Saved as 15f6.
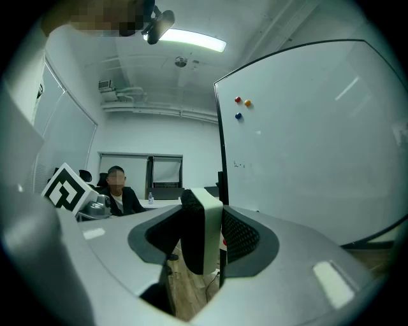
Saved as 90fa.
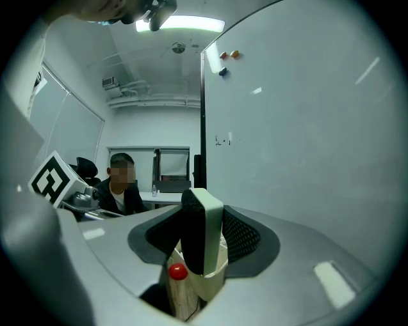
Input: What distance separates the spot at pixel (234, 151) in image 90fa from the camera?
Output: 19cm
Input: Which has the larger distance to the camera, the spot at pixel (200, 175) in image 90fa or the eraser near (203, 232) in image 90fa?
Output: The spot at pixel (200, 175) in image 90fa
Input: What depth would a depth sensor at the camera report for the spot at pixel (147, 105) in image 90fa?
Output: 197cm
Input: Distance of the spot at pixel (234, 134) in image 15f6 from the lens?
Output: 40cm
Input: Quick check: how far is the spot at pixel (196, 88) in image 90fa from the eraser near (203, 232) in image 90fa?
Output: 296cm
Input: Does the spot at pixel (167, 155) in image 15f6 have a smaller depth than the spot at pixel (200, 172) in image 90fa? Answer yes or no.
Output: No
